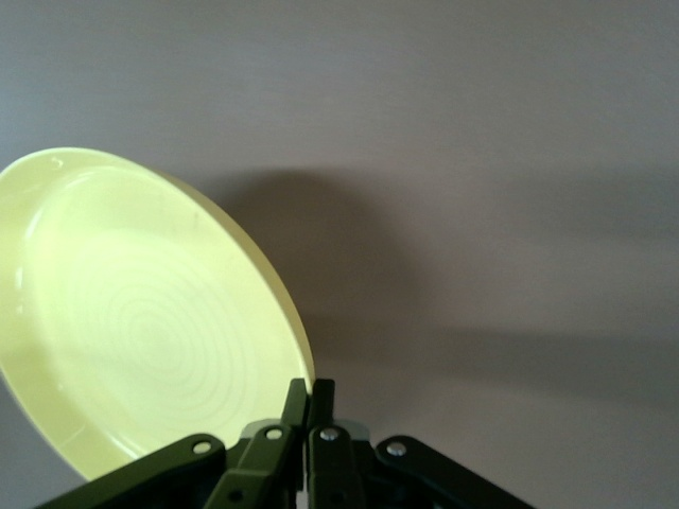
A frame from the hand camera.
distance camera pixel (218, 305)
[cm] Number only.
17.8
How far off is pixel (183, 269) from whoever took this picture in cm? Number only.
17.9
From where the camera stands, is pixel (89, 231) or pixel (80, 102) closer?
pixel (89, 231)
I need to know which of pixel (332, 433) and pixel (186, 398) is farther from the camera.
pixel (186, 398)
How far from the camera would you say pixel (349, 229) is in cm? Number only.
22.5
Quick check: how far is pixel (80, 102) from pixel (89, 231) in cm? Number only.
11.8
